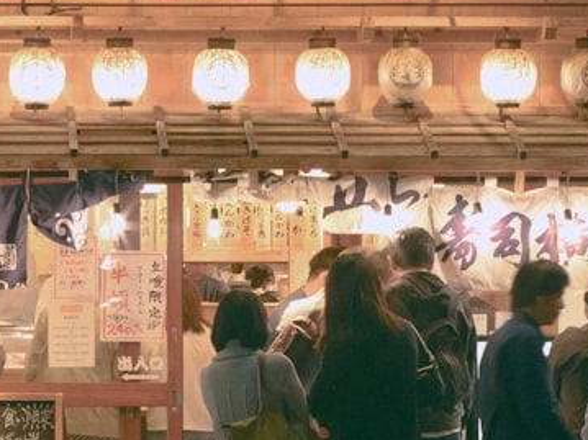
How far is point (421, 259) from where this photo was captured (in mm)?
10205

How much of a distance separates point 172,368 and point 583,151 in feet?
10.2

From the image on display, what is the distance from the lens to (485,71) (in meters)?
11.3

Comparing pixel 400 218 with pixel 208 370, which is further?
pixel 400 218

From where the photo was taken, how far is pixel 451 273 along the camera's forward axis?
1129 centimetres

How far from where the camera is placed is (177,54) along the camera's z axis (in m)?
11.5

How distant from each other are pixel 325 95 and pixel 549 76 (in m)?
1.78

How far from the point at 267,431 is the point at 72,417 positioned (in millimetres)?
3056

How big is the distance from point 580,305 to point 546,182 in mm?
2011

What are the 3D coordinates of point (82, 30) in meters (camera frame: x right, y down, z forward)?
(-1.49, -1.34, 11.42)

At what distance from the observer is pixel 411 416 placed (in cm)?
885

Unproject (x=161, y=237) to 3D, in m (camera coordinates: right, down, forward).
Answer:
(-1.16, 0.16, 14.24)

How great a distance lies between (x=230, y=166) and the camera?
417 inches

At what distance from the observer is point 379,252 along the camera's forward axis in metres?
11.7

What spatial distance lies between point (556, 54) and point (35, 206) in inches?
154

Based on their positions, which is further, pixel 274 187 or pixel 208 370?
pixel 274 187

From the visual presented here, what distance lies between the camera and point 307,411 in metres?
8.81

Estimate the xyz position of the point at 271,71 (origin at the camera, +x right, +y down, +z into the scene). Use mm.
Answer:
(-165, -1049, 11529)

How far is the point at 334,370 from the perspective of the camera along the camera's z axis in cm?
884

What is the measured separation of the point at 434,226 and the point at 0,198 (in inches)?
117
